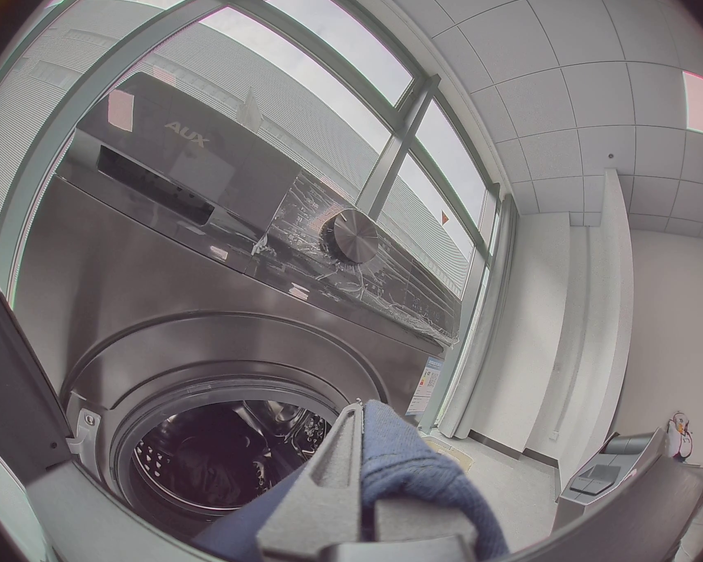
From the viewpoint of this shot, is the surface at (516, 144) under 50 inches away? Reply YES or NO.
NO

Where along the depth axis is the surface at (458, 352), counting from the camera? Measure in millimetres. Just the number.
1794

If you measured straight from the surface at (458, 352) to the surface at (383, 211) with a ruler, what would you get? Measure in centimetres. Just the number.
148.0

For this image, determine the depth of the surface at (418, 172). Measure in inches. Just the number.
56.1

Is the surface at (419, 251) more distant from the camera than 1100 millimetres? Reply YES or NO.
YES

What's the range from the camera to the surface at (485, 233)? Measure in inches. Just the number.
82.1

